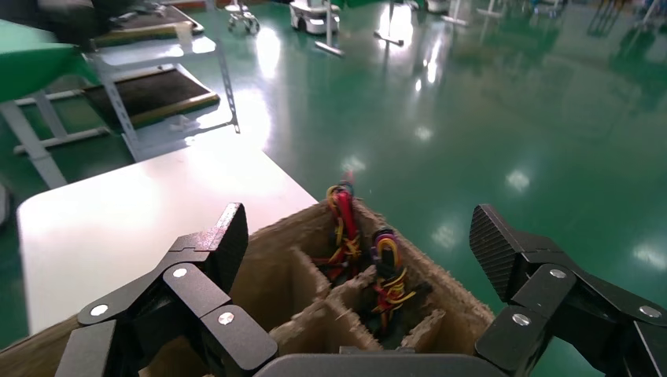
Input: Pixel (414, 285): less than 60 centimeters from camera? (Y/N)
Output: Y
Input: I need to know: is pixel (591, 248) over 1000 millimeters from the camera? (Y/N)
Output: Y
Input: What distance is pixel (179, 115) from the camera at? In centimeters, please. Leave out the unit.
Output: 167.9
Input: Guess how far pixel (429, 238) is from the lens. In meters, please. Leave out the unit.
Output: 1.639
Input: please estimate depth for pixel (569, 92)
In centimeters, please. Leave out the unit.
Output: 294.0
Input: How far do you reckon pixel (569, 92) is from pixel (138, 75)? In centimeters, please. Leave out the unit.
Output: 330.5
